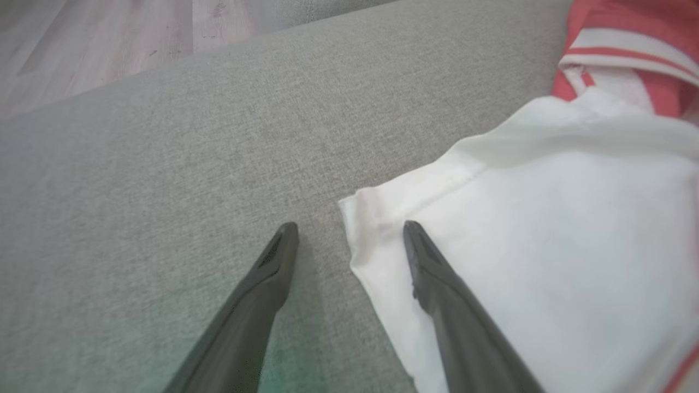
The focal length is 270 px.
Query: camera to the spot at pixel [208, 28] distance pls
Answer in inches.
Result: 40 inches.
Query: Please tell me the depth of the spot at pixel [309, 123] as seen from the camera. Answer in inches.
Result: 5 inches.
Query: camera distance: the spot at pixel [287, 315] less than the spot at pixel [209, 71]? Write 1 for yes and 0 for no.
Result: 1
